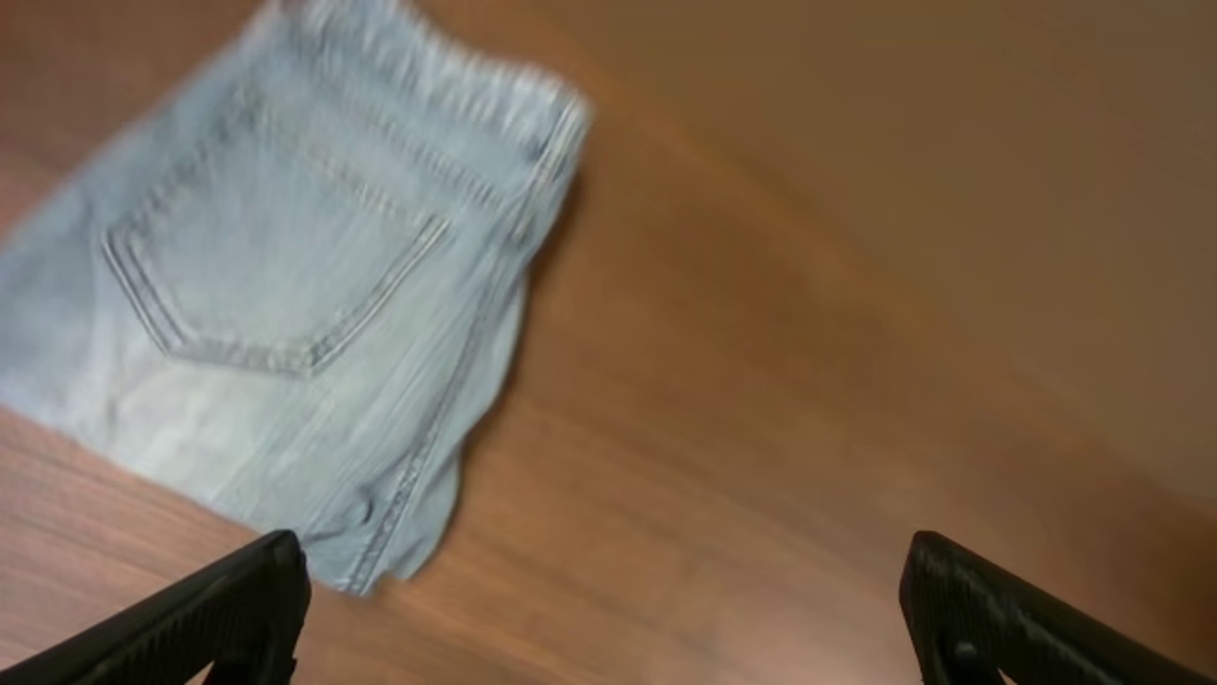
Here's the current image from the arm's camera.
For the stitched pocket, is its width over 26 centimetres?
no
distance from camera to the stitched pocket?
31.7 centimetres
